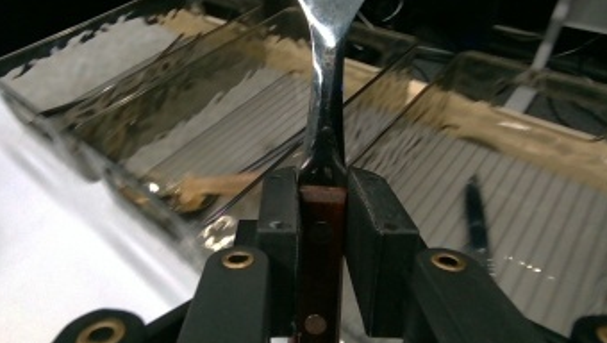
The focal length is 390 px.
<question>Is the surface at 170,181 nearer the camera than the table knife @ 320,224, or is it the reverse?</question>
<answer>The table knife @ 320,224 is nearer.</answer>
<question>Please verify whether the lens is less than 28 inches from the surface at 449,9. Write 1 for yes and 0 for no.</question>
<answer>0</answer>
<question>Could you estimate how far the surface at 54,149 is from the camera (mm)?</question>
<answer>Roughly 362 millimeters.</answer>
